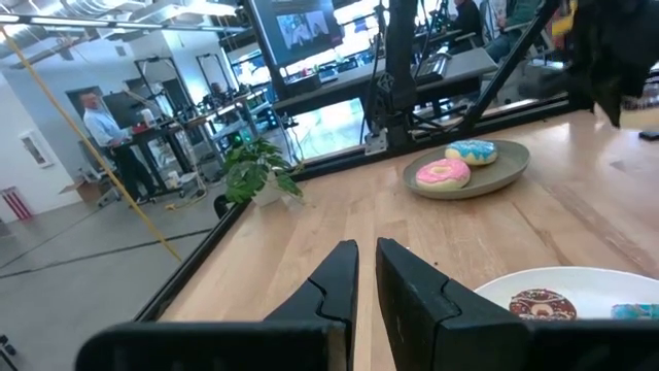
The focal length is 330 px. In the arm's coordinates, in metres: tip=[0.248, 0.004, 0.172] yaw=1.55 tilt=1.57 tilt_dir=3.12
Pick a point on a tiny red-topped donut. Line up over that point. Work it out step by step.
Tiny red-topped donut: pixel (539, 303)
Where the gripper would land: below the picture
Offset right in the picture ≈ 0.109 m
Offset up in the picture ≈ 0.113 m
Picture right, in the arm's axes = (cos(yaw), sin(yaw)) = (cos(1.55), sin(1.55)) = (0.021, 1.000)
Picture up, in the arm's axes = (-sin(yaw), cos(yaw)) = (-1.000, 0.021)
Move = offset right · picture right + offset up · picture up = 0.109 · (0.021, 1.000) + 0.113 · (-1.000, 0.021) = (-0.111, 0.111) m
Goal = tip + move = (0.248, 0.004) + (-0.111, 0.111) = (0.137, 0.115) m
Length of the move = √((-0.111)² + 0.111²) = 0.157 m
Lined up to begin with (within 0.02 m)? 0.157 ≥ 0.02, so no
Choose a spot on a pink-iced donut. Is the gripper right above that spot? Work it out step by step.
Pink-iced donut: pixel (445, 175)
Where the gripper would land: below the picture
Offset right in the picture ≈ 0.118 m
Offset up in the picture ≈ 0.361 m
Picture right, in the arm's axes = (cos(yaw), sin(yaw)) = (cos(1.55), sin(1.55)) = (0.021, 1.000)
Picture up, in the arm's axes = (-sin(yaw), cos(yaw)) = (-1.000, 0.021)
Move = offset right · picture right + offset up · picture up = 0.118 · (0.021, 1.000) + 0.361 · (-1.000, 0.021) = (-0.359, 0.126) m
Goal = tip + move = (0.248, 0.004) + (-0.359, 0.126) = (-0.111, 0.130) m
Length of the move = √((-0.359)² + 0.126²) = 0.380 m
Lined up (within 0.02 m)? 0.380 ≥ 0.02, so no
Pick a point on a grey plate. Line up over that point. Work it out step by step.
Grey plate: pixel (492, 175)
Where the gripper would land: below the picture
Offset right in the picture ≈ 0.183 m
Offset up in the picture ≈ 0.359 m
Picture right, in the arm's axes = (cos(yaw), sin(yaw)) = (cos(1.55), sin(1.55)) = (0.021, 1.000)
Picture up, in the arm's axes = (-sin(yaw), cos(yaw)) = (-1.000, 0.021)
Move = offset right · picture right + offset up · picture up = 0.183 · (0.021, 1.000) + 0.359 · (-1.000, 0.021) = (-0.355, 0.191) m
Goal = tip + move = (0.248, 0.004) + (-0.355, 0.191) = (-0.107, 0.195) m
Length of the move = √((-0.355)² + 0.191²) = 0.403 m
Lined up to begin with (within 0.02 m)? 0.403 ≥ 0.02, so no
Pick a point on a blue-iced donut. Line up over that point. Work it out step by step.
Blue-iced donut: pixel (475, 150)
Where the gripper would land: below the picture
Offset right in the picture ≈ 0.177 m
Offset up in the picture ≈ 0.397 m
Picture right, in the arm's axes = (cos(yaw), sin(yaw)) = (cos(1.55), sin(1.55)) = (0.021, 1.000)
Picture up, in the arm's axes = (-sin(yaw), cos(yaw)) = (-1.000, 0.021)
Move = offset right · picture right + offset up · picture up = 0.177 · (0.021, 1.000) + 0.397 · (-1.000, 0.021) = (-0.393, 0.185) m
Goal = tip + move = (0.248, 0.004) + (-0.393, 0.185) = (-0.145, 0.189) m
Length of the move = √((-0.393)² + 0.185²) = 0.434 m
Lined up to begin with (within 0.02 m)? 0.434 ≥ 0.02, so no
